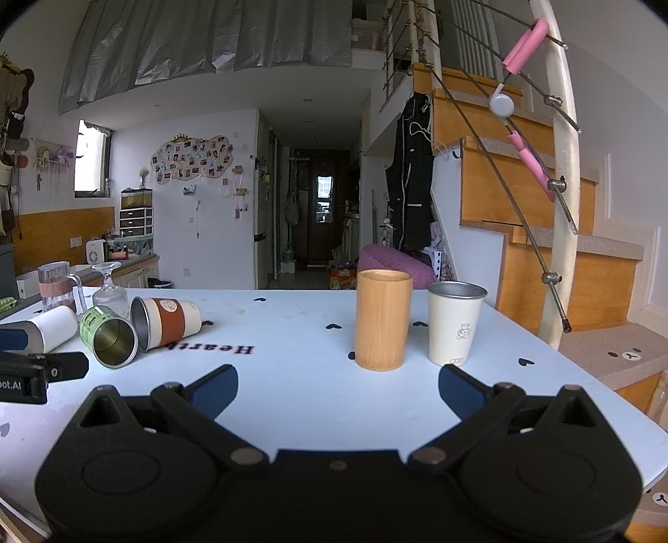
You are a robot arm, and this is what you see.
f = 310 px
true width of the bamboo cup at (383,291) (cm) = 6.2
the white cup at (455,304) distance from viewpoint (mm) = 342
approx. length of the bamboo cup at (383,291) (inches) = 5.0
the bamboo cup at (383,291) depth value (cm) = 34.1
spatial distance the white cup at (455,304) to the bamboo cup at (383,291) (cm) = 8.6
